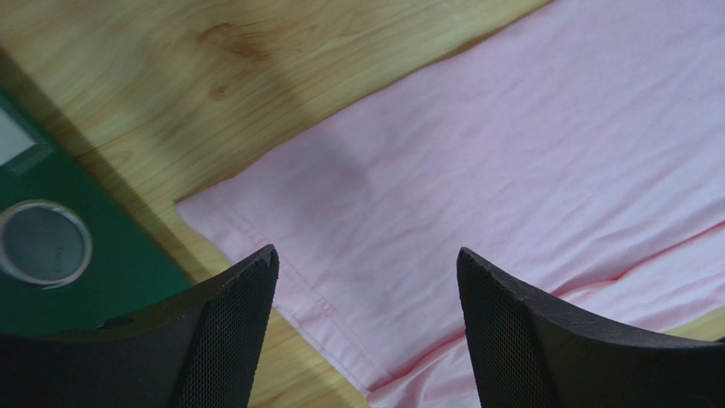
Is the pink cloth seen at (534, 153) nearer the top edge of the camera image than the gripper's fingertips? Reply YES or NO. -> YES
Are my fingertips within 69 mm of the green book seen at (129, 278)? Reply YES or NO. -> NO
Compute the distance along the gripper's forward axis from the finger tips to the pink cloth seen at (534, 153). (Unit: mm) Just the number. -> 73
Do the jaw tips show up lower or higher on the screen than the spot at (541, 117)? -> lower
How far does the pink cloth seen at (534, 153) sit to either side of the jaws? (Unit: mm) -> right: 93
